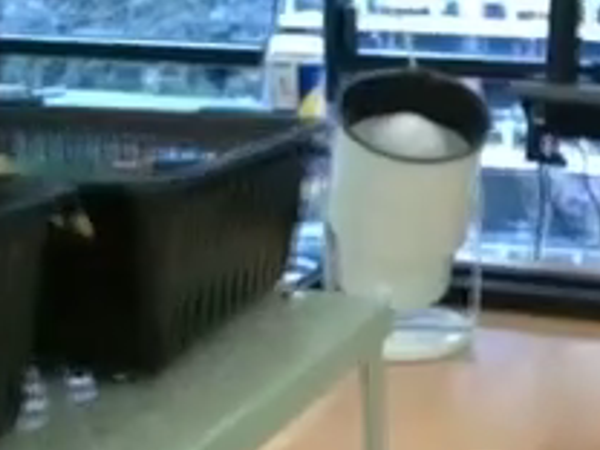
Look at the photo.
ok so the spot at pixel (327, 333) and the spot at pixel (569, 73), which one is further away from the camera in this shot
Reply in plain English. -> Farther: the spot at pixel (569, 73)
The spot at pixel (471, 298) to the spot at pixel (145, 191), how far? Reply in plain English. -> The distance is about 59.6 cm.
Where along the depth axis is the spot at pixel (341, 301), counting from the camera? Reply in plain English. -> I'd say 30.8 cm.
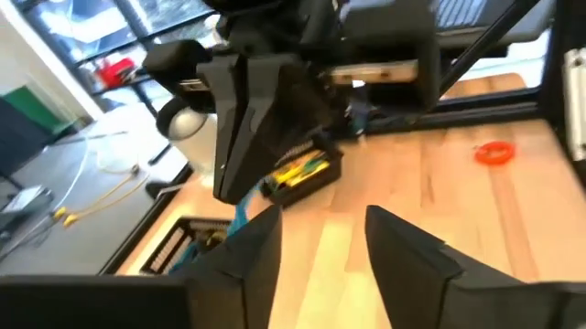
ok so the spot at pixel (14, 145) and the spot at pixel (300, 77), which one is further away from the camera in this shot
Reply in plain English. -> Farther: the spot at pixel (14, 145)
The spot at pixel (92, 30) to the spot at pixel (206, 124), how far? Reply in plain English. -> The distance is about 439.5 cm.
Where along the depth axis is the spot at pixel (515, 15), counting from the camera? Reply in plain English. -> I'd say 40.9 cm.
